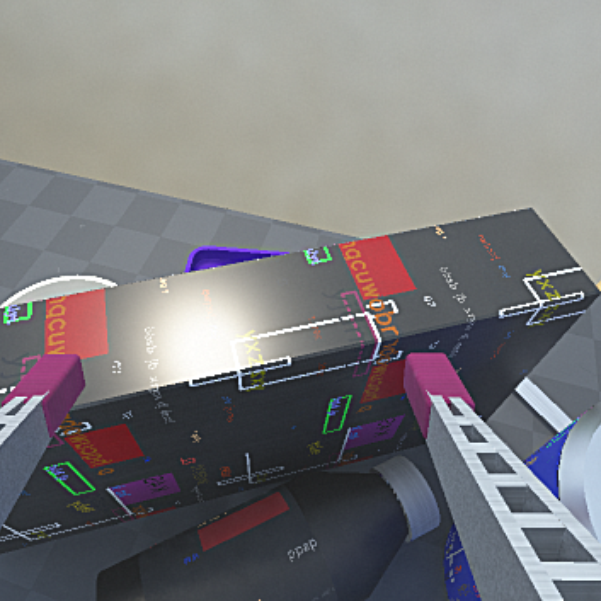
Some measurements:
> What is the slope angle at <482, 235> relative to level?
~0°.
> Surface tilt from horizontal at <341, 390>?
~90°.
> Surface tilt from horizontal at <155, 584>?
~19°.
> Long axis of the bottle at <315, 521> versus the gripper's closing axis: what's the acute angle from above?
~26°.
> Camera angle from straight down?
~36°.
